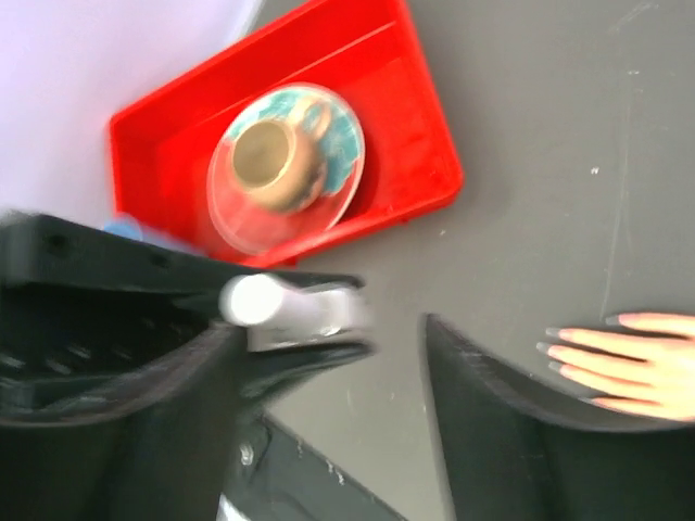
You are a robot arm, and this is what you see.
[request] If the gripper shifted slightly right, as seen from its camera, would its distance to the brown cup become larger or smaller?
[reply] larger
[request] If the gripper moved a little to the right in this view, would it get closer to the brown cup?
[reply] no
